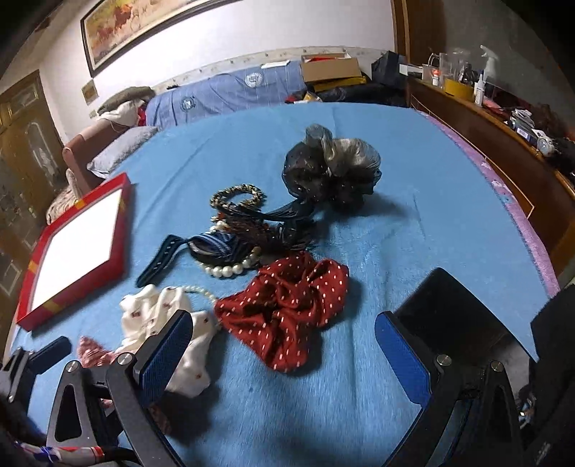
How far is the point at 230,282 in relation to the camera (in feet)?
0.61

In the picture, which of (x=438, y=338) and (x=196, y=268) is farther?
(x=196, y=268)

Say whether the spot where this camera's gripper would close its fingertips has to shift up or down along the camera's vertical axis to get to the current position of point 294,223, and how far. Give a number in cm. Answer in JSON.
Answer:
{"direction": "up", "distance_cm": 5.8}

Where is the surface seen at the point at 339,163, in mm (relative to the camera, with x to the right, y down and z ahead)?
(49, -74, 177)

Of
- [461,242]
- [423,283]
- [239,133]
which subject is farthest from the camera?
[239,133]

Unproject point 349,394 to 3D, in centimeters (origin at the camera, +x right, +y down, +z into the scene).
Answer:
(4.3, 9.6, 11.6)

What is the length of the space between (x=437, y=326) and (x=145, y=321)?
213mm

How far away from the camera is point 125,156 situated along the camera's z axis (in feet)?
4.01

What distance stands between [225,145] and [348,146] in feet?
0.97

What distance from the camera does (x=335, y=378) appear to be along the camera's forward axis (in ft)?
0.41

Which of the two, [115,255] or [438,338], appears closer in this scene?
[438,338]

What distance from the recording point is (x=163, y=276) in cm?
20.1

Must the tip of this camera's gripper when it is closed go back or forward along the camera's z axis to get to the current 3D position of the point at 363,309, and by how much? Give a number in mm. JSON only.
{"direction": "forward", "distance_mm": 26}

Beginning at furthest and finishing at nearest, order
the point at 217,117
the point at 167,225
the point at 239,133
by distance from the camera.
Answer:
1. the point at 217,117
2. the point at 239,133
3. the point at 167,225

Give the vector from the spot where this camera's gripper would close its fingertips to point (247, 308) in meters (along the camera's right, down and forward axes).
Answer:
(-0.024, 0.003, 0.008)

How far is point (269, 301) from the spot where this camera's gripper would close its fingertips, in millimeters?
17

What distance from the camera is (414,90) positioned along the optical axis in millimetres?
767

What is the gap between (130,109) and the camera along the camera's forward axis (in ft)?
4.38

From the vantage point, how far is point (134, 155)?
0.50m

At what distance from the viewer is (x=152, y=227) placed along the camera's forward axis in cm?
25.5

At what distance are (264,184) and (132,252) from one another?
19.2 cm

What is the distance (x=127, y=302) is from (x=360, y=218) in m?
0.23

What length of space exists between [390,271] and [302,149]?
0.432ft

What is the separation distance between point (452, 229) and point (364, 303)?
144 millimetres

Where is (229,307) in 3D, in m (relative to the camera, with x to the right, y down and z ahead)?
(-0.036, 0.040, 0.140)

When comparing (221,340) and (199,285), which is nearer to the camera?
(221,340)

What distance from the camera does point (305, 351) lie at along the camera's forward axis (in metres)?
0.13
